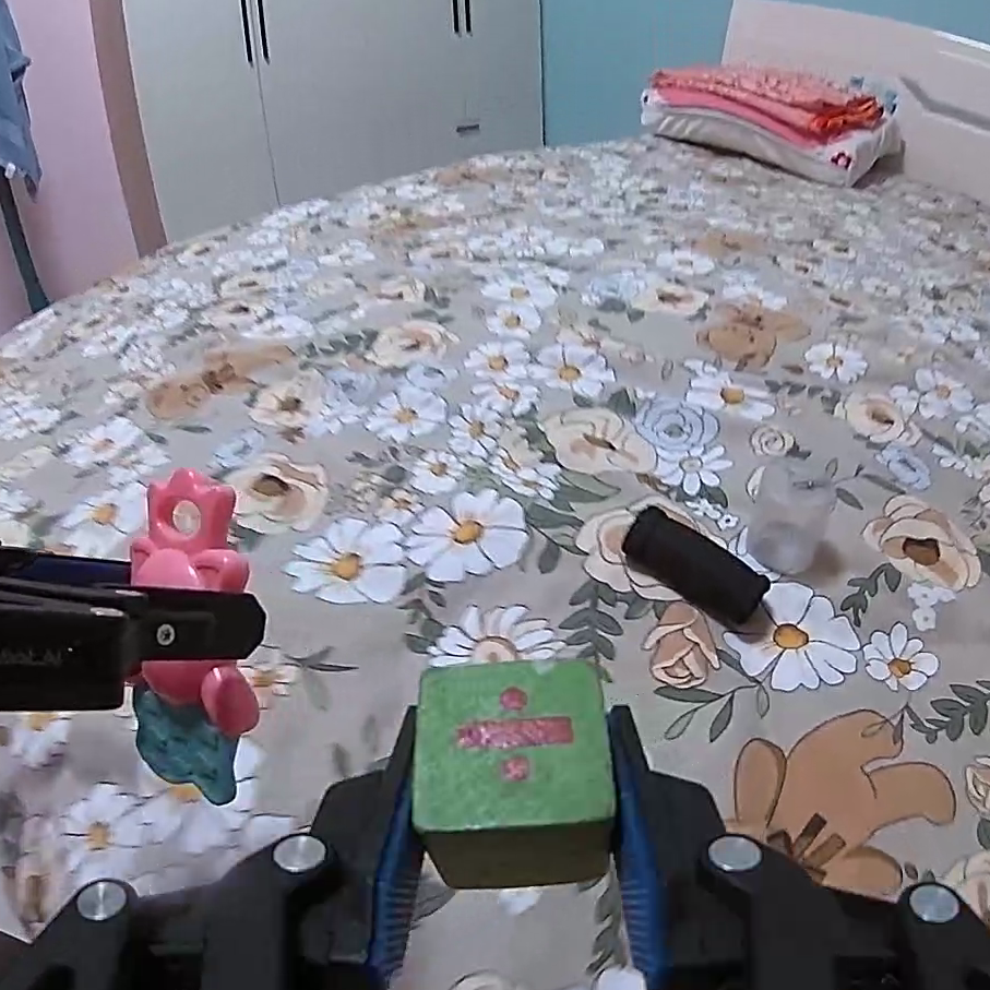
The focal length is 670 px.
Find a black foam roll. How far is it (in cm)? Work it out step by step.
Location: (694, 579)
Edges: (629, 527), (760, 609)
Size in pixels = √((760 - 629)² + (609 - 527)²) = 155 px
Actual size ≈ 8.8 cm
Depth = focal length · actual size / size in pixels = 670 · 8.8 / 155 = 38.0 cm
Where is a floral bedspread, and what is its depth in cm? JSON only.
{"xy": [954, 385], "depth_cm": 57.1}
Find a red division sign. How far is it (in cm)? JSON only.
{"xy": [512, 762], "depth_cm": 9.7}
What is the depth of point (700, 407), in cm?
51.8
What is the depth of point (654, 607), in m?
0.373
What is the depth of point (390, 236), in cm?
91.1
